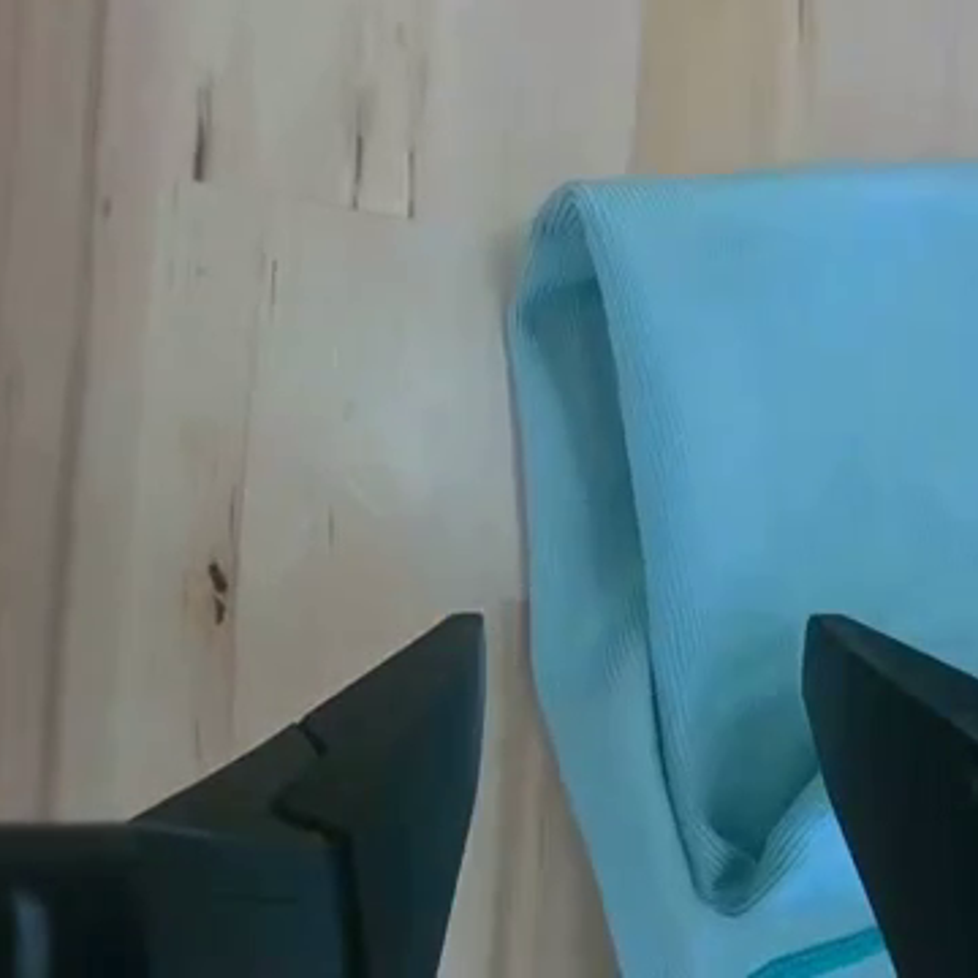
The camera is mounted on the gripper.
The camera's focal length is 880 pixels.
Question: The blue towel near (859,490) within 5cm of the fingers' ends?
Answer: no

